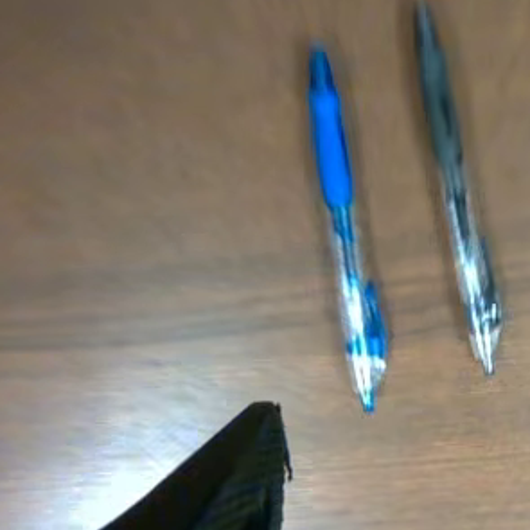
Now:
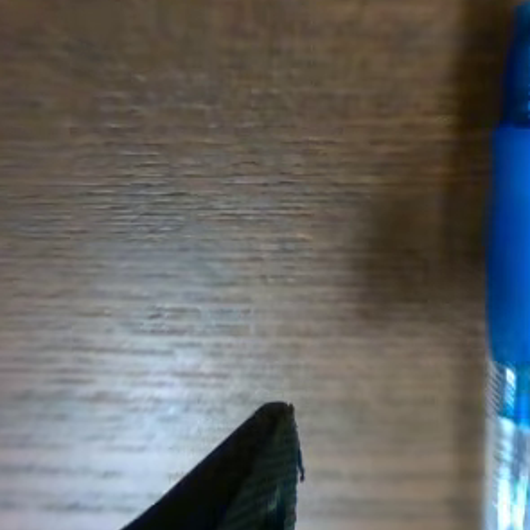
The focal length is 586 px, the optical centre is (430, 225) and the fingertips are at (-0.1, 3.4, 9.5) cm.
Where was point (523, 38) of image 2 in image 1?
[315, 59]
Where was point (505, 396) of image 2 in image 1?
[335, 223]
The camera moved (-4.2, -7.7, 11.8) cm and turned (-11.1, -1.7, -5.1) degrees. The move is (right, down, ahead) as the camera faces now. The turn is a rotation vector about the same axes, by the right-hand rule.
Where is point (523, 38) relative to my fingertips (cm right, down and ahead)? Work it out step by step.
Match in image 1: (315, 59)
Lens distortion: small
With the camera's turn undone = (315, 59) rotated by (11.1, 1.7, 5.1) degrees = (346, -81)
Shift in x = 346 - 523 = -177 px
Pixels from centre = 346 - 430 = -84 px
Depth = (focal length × move right - pixels from centre × move ahead) / shift = (586 × (-4.2) - (-84) × 11.8) / (-177) = (-2461.2 - (-991.2)) / (-177) = -1470 / (-177) = 8.3 cm
Right of the camera = (x - centre x) × depth / focal length = (523 - 430) × 8.3 / 586 = 1.3 cm
Down from the camera = (y - centre y) × depth / focal length = (38 - 225) × 8.3 / 586 = -2.6 cm
Offset = (right, down, depth) - fingertips = (1.3, -2.6, 8.3) - (-0.1, 3.4, 9.5) = (1.4, -6.0, -1.2) cm
Between the fingers? no
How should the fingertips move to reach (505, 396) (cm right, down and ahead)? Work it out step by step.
Match in image 1: (335, 223)
Lens distortion: small
With the camera's turn undone = (335, 223) rotated by (11.1, 1.7, 5.1) degrees = (357, 100)
Shift in y = 100 - 396 = -296 px
Pixels from centre = 100 - 225 = -125 px
Depth = (focal length × move down - pixels from centre × move ahead) / shift = (586 × (-7.7) - (-125) × 11.8) / (-296) = (-4512.2 - (-1475)) / (-296) = -3037.2 / (-296) = 10.3 cm
Right of the camera = (x - centre x) × depth / focal length = (505 - 430) × 10.3 / 586 = 1.3 cm
Down from the camera = (y - centre y) × depth / focal length = (396 - 225) × 10.3 / 586 = 3.0 cm
Offset = (right, down, depth) - fingertips = (1.3, 3.0, 10.3) - (-0.1, 3.4, 9.5) = (1.4, -0.4, 0.8) cm
Between the fingers? maybe
